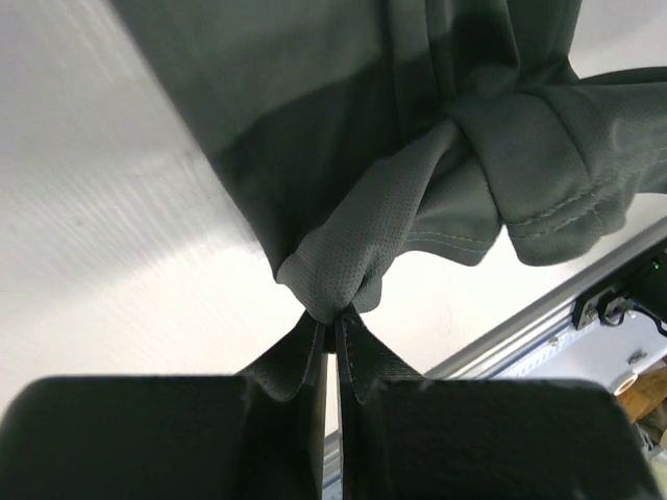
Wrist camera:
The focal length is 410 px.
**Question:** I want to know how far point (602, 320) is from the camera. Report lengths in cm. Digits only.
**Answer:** 49

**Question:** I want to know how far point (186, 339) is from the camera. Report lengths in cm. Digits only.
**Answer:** 23

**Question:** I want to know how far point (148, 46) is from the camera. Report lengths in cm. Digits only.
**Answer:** 13

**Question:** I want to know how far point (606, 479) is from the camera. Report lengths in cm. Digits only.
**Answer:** 3

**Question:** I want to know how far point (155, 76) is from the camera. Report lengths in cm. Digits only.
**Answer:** 14

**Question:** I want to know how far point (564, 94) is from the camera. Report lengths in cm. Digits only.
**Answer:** 15

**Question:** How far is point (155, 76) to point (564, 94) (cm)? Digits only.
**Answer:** 15

